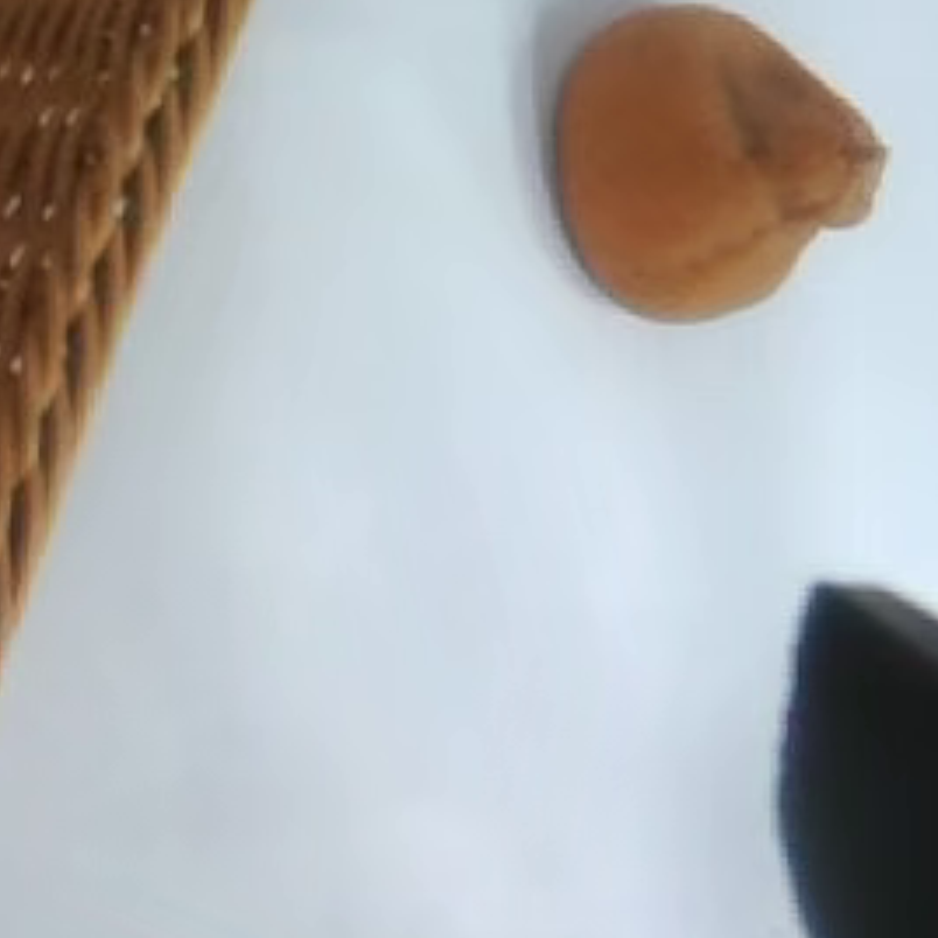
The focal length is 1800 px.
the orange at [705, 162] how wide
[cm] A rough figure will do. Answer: ~7 centimeters
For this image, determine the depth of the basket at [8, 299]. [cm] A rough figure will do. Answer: ~24 centimeters
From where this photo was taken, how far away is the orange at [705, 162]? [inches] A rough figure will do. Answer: ~18 inches
